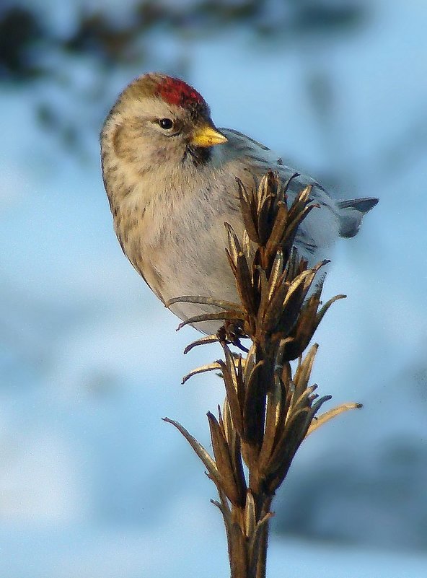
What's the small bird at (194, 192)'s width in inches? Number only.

2.2

